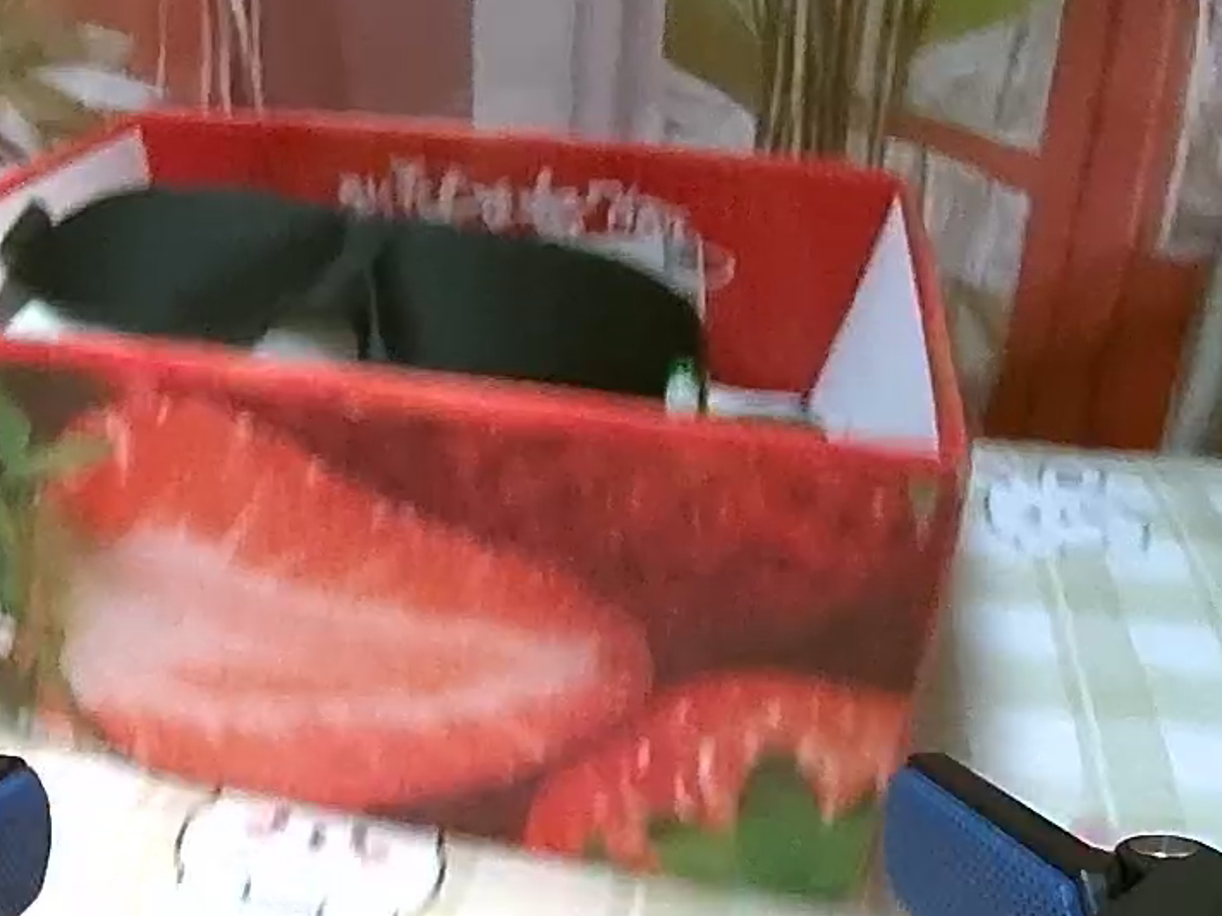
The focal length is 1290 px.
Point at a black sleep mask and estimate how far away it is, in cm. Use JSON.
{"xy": [356, 284], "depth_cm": 38.7}
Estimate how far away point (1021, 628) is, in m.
0.412
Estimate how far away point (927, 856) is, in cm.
12.1
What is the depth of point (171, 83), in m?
0.647
